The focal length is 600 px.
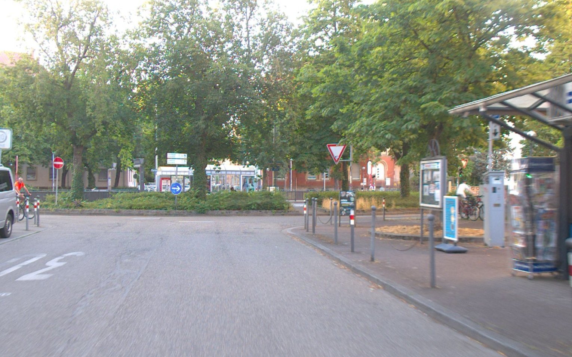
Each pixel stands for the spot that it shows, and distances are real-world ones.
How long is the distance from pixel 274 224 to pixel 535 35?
11.4m

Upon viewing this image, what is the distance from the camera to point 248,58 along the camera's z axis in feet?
102

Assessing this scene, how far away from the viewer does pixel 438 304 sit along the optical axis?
298 inches

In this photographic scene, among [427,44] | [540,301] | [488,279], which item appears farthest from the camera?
[427,44]

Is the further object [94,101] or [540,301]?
[94,101]

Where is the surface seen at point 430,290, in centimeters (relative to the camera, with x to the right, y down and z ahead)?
(201, 149, 848)

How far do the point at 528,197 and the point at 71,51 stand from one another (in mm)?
24739

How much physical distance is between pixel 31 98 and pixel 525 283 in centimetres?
2940

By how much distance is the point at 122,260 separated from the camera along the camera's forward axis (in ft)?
37.8

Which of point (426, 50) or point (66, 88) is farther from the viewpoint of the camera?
point (66, 88)

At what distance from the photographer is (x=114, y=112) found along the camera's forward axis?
30.0 metres

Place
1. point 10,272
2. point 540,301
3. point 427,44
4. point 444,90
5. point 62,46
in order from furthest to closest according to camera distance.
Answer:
point 62,46 > point 427,44 > point 444,90 > point 10,272 > point 540,301

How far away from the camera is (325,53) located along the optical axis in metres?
33.1

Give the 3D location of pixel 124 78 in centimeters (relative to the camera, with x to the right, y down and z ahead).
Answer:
(-962, -566, 3572)

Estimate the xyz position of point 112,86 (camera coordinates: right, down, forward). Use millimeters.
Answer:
(-10302, -5185, 35492)

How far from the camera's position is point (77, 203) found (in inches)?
1228

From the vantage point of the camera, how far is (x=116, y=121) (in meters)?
34.2

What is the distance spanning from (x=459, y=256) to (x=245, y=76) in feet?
68.4

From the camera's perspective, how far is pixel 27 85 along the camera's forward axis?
30103 mm

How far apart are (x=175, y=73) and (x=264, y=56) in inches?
200

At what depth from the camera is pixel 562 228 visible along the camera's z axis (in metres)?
9.31

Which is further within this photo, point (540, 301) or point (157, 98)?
point (157, 98)

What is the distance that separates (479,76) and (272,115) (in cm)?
1813
